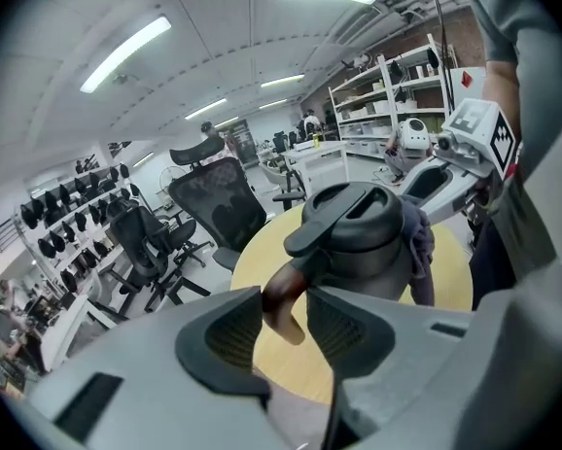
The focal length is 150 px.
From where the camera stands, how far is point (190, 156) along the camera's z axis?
72.5 cm

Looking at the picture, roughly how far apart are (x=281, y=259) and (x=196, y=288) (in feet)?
1.901

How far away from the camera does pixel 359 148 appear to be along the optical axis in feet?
9.871

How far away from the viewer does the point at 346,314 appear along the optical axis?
0.064 metres

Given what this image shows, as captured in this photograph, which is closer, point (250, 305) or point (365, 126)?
point (250, 305)

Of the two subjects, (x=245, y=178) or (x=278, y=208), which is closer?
(x=245, y=178)

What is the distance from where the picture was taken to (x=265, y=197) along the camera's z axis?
302.3 centimetres

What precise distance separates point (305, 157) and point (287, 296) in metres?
1.491

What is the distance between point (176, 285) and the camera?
58.6 cm

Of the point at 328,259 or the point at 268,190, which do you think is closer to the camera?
the point at 328,259

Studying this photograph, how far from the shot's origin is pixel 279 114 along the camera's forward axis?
4.808 metres

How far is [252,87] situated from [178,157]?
491.9 cm

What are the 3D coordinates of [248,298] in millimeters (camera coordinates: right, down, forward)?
(-20, 45, 84)

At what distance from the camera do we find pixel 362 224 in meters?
0.091

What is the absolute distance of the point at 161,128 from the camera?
137.80 inches

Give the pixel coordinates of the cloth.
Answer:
(421, 252)

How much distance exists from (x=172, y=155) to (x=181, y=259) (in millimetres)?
1669

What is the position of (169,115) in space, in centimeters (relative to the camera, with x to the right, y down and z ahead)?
(-323.1, -309.8, 295.6)
